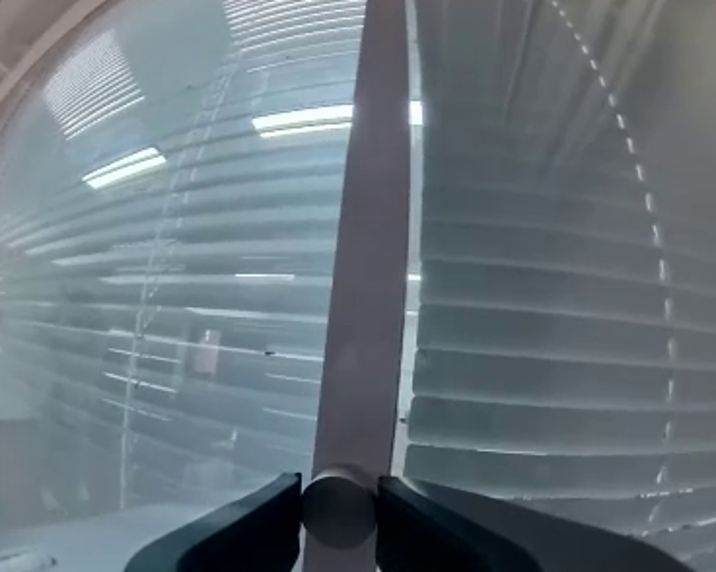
Camera distance of pixel <532, 423> in cm? Just the number.
=> 12.5
From where the camera sits, does pixel <588, 257> lie nearer than the small round knob?
=> no
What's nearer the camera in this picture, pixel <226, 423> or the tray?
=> not in frame
How do pixel <273, 242> and pixel <520, 366> compare, which is closer to the camera?
=> pixel <520, 366>
